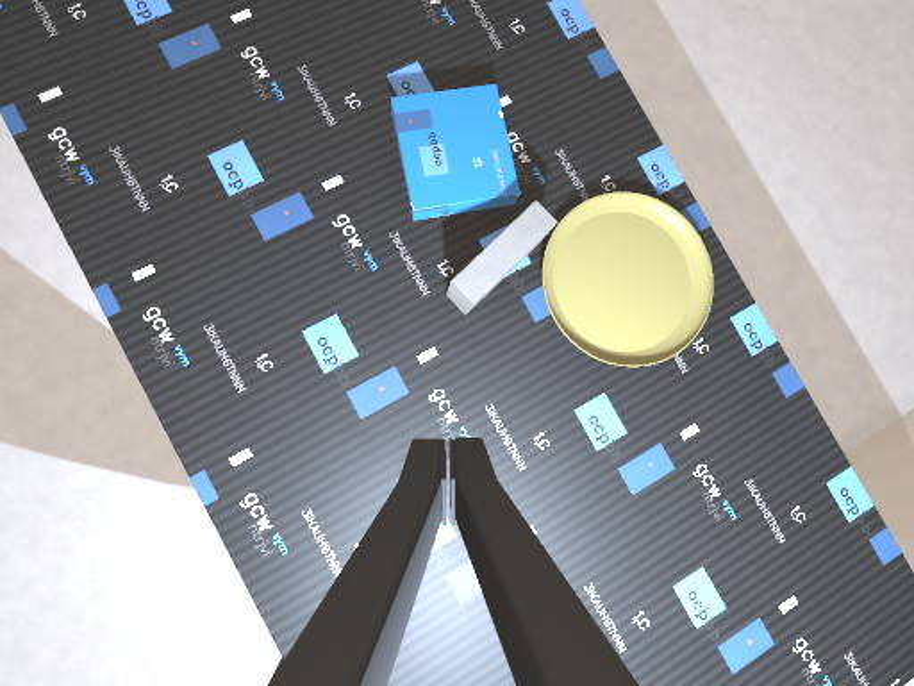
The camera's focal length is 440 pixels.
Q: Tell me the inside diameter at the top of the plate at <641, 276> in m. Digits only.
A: 0.21
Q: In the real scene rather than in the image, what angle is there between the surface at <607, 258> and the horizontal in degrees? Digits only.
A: 0
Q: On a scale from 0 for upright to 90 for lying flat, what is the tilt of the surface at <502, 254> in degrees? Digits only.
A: 90
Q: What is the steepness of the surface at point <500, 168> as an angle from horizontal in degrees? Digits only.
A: 0
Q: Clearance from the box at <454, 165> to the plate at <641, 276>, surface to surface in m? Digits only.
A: 0.06
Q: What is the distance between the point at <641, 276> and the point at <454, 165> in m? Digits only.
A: 0.26
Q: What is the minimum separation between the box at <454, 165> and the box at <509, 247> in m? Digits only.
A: 0.03
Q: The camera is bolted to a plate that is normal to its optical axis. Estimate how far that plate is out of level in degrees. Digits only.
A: 7
